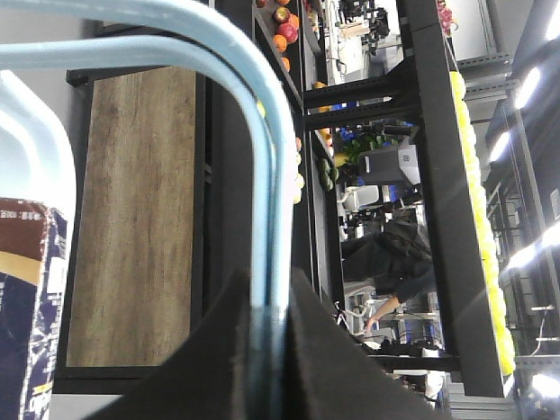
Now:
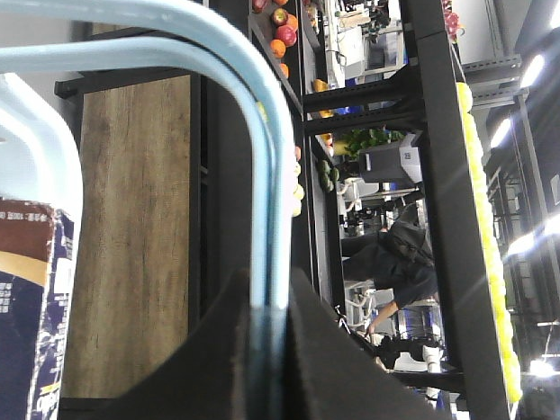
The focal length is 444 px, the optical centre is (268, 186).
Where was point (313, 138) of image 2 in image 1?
[313, 134]
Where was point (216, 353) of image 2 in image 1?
on the gripper
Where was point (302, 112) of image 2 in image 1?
[302, 107]
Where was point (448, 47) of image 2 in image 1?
[442, 39]
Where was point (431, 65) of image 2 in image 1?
[426, 56]
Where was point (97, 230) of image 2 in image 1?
[105, 208]
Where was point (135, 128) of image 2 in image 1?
[143, 111]
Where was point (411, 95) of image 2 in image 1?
[408, 90]
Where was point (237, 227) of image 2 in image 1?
[239, 201]
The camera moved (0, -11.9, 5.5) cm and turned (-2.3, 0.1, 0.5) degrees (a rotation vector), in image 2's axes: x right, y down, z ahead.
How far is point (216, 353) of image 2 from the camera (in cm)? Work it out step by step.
In image 1: it moves with the camera, so can't triangulate
Depth by eye ~ 7.6 cm
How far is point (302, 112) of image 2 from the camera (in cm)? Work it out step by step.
In image 1: (302, 107)
Lens distortion: small
With the camera's turn undone = (302, 107) rotated by (2.3, -0.1, -0.5) degrees = (301, 88)
Disparity in y = 88 - 112 = -24 px
Pixels from centre = 88 - 186 = -98 px
Depth = (focal length * move down - pixels from centre * move ahead) / disparity = (444 * (-11.9) - (-98) * 5.5) / (-24) = (-5283.6 - (-539)) / (-24) = -4744.6 / (-24) = 197.7 cm
